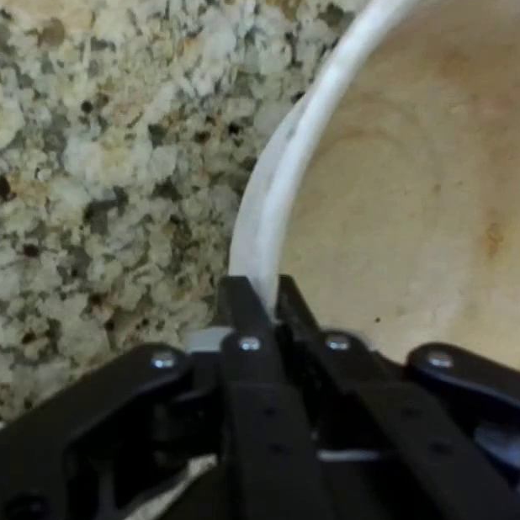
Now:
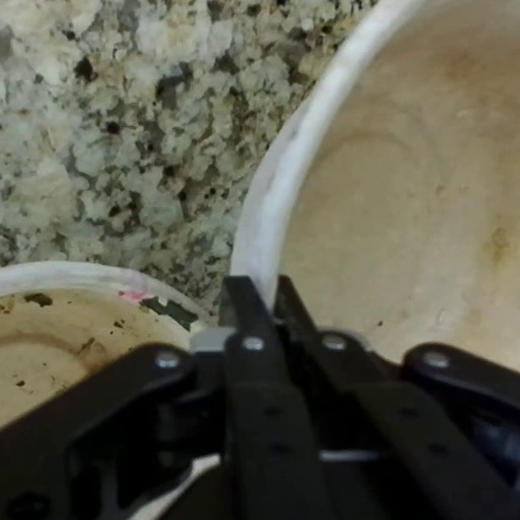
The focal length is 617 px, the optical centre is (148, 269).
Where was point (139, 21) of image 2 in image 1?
[67, 141]
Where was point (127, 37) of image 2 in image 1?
[53, 157]
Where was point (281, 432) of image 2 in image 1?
on the gripper
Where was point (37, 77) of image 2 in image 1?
out of view
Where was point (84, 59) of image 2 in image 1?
[1, 177]
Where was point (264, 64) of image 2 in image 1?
[211, 193]
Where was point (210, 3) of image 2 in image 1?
[152, 127]
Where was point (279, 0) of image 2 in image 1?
[232, 128]
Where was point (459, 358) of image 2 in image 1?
on the gripper
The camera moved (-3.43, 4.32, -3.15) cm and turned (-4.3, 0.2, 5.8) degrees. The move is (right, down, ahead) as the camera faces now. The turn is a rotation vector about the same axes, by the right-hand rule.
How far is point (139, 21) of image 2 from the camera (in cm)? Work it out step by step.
Match in image 1: (67, 141)
Lens distortion: small
With the camera's turn undone = (67, 141) rotated by (4.3, -0.2, -5.8) degrees = (48, 101)
Shift in x = 48 - 139 = -91 px
Pixels from centre = 48 - 148 = -100 px
Depth = (focal length · move right - pixels from centre · move ahead) / shift = (617 · (-3.43) - (-100) · (-3.15)) / (-91) = (-2116.31 - 315) / (-91) = -2431.31 / (-91) = 26.7 cm
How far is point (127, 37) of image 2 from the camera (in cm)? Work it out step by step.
Match in image 1: (53, 157)
Lens distortion: small
With the camera's turn undone = (53, 157) rotated by (4.3, -0.2, -5.8) degrees = (36, 119)
Shift in x = 36 - 127 = -91 px
Pixels from centre = 36 - 148 = -112 px
Depth = (focal length · move right - pixels from centre · move ahead) / shift = (617 · (-3.43) - (-112) · (-3.15)) / (-91) = (-2116.31 - 352.8) / (-91) = -2469.11 / (-91) = 27.1 cm
